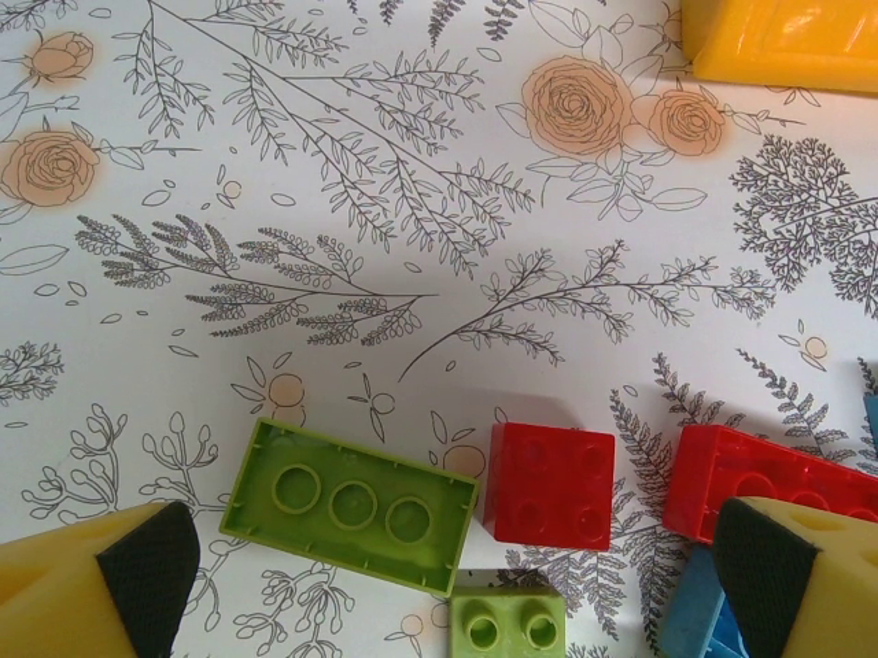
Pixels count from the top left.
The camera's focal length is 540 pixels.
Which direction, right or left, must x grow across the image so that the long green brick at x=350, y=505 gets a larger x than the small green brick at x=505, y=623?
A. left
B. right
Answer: A. left
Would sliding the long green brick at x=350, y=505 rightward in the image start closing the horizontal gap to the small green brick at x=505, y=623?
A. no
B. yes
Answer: B. yes
